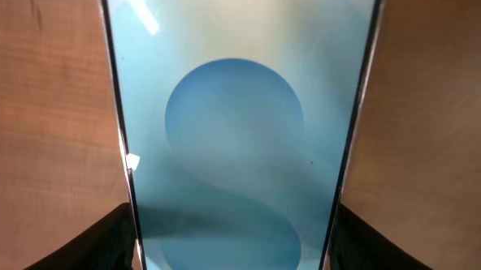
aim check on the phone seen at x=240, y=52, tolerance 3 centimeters No
